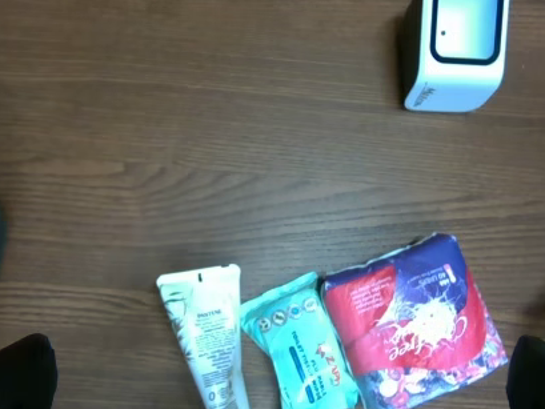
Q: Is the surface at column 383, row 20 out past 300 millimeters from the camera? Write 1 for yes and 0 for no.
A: 1
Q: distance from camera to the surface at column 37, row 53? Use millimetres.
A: roughly 449 millimeters
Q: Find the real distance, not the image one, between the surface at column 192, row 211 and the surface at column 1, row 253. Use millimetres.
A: roughly 180 millimeters
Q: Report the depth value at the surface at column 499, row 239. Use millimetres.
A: roughly 453 millimeters
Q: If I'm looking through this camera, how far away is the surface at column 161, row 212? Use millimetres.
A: roughly 425 millimeters
